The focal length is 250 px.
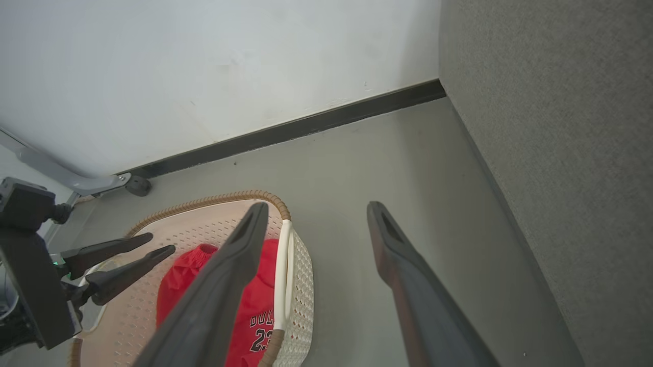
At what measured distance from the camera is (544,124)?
0.583 ft

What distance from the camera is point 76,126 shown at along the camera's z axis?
590 mm

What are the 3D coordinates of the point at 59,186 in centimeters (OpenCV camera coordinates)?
(-75.5, -4.6, 67.9)

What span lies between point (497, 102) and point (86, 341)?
553mm

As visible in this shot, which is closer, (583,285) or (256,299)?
(583,285)

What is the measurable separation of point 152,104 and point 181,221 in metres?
0.327

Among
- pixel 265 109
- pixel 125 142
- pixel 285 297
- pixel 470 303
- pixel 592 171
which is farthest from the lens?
pixel 125 142

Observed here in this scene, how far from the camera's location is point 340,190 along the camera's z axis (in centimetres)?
48.5

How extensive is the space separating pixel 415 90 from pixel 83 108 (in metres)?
0.733

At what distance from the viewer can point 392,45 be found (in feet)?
1.446

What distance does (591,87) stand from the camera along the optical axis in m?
0.134

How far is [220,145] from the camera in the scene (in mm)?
636

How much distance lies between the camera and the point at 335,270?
1.330 ft

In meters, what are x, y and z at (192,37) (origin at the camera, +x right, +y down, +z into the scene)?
(-0.238, -0.290, 0.434)

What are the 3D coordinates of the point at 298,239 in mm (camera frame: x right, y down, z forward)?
(-39, 50, 337)

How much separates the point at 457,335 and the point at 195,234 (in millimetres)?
441

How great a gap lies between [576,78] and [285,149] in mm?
525

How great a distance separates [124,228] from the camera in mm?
655

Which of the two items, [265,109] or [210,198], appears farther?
[265,109]

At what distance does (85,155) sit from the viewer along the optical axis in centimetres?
67.0

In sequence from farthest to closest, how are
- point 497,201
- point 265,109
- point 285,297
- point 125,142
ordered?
point 125,142 → point 265,109 → point 497,201 → point 285,297

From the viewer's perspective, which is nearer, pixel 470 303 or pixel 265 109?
pixel 470 303

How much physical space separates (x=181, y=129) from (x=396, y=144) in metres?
0.498
